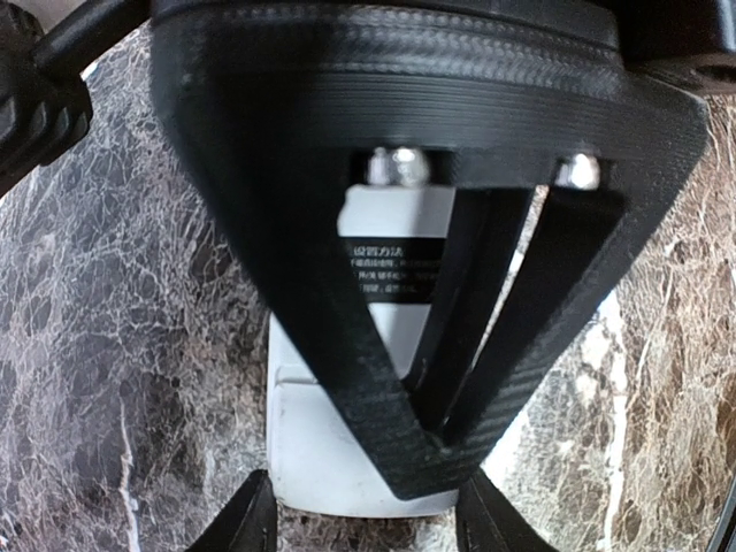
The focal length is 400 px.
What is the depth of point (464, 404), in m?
0.066
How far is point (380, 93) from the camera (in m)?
0.029
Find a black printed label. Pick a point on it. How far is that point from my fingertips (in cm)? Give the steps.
Where the fingertips would meet: at (367, 486), depth ~ 9.2 cm
Black printed label: at (397, 269), depth ~ 9.8 cm
Ahead = object depth - fingertip depth = 9.8 - 9.2 = 0.6 cm
Right of the fingertips ~ 0.7 cm
Down from the fingertips ~ -5.6 cm
Distance = sqrt(ahead**2 + right**2 + down**2) = sqrt(0.6**2 + 0.7**2 + (-5.6)**2) = 5.7 cm
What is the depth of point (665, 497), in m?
0.100
